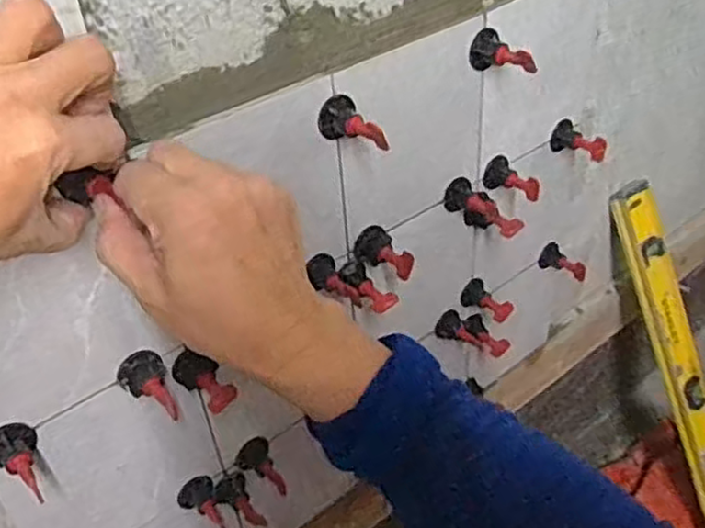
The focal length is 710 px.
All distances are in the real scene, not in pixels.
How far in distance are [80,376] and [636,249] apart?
2.264ft

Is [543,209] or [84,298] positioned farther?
[543,209]

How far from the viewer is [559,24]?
0.62 metres

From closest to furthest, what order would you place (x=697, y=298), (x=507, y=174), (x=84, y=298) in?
(x=84, y=298), (x=507, y=174), (x=697, y=298)

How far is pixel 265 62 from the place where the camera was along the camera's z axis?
0.46 metres

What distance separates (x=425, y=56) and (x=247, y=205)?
25.4 centimetres

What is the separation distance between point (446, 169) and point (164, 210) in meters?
0.34

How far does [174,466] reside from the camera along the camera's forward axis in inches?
21.46

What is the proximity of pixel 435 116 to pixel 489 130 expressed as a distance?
74 millimetres

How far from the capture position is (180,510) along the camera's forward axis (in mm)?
570

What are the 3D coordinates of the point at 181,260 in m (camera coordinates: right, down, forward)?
(-0.077, -0.002, 0.316)

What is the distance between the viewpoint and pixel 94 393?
1.519 feet

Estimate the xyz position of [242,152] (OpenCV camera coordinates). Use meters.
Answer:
(-0.071, -0.071, 0.456)

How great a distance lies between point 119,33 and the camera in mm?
391

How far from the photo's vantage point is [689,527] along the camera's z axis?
1081mm

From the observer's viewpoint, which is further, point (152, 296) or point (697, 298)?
point (697, 298)

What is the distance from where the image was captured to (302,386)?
334 millimetres

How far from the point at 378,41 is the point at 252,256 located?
24.9cm

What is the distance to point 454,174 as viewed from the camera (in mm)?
614

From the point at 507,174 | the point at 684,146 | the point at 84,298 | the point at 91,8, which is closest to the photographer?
the point at 91,8

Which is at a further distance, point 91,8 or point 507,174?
point 507,174

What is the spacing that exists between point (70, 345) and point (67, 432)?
0.07 meters

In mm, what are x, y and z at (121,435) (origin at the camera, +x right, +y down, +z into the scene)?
(-163, 122, 494)
